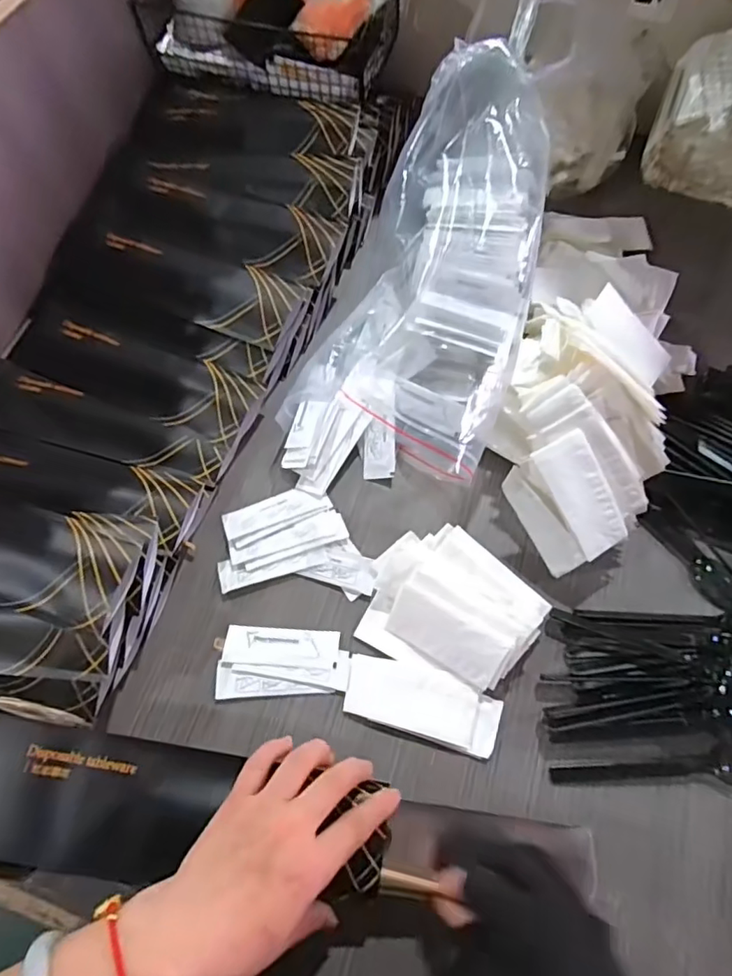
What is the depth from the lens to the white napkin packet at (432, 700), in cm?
43.2
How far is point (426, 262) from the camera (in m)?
0.412
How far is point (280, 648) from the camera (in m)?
0.447
